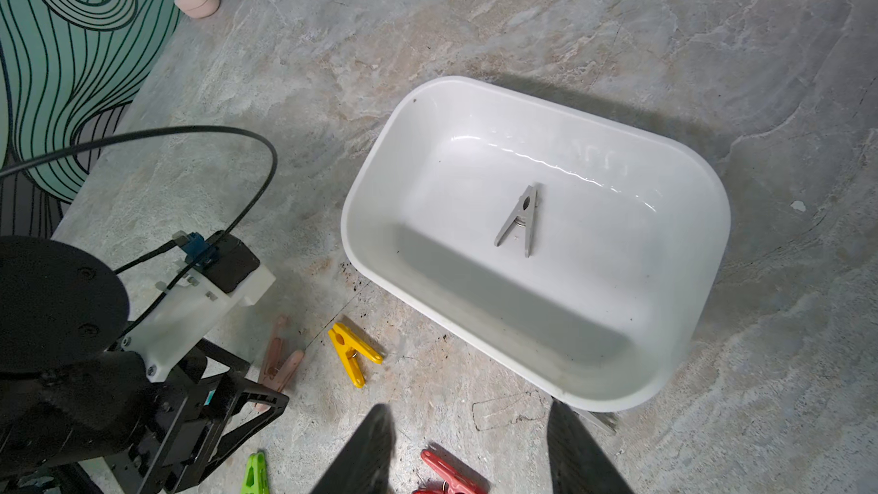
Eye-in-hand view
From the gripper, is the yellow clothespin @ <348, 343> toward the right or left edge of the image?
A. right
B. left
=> B.
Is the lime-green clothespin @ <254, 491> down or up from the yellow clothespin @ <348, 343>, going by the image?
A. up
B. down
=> B.
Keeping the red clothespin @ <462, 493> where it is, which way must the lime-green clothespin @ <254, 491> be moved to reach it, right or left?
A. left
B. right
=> B.
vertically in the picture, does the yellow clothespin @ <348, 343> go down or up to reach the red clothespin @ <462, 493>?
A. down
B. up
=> A.
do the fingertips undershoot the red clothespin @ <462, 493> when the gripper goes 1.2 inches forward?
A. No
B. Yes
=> B.
